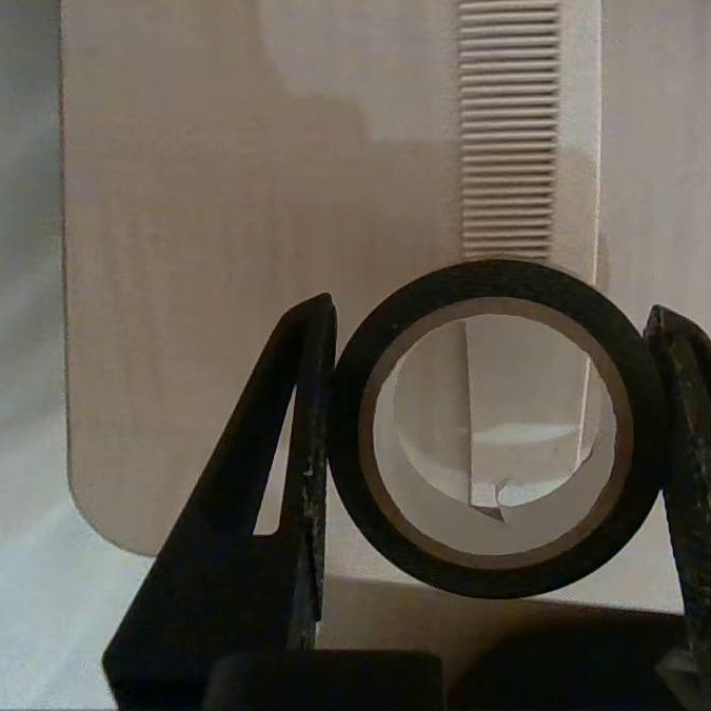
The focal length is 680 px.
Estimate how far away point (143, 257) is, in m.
0.14
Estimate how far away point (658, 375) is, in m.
0.11
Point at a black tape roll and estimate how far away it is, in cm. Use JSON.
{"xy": [494, 285], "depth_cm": 11.3}
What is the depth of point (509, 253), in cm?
14.2
